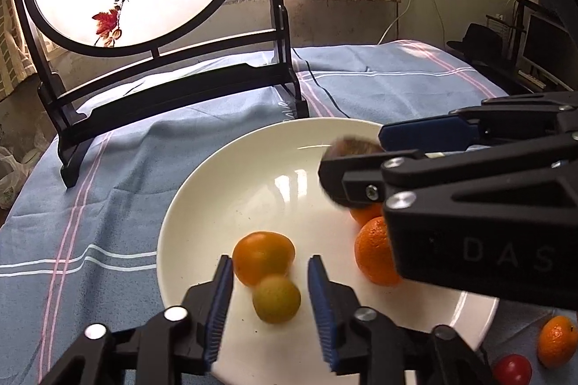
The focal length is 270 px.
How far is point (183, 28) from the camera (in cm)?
28.4
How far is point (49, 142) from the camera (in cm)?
87.6
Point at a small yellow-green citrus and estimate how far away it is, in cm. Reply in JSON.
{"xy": [276, 299], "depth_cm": 14.1}
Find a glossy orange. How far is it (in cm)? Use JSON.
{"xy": [263, 257], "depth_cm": 16.2}
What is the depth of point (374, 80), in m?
0.408
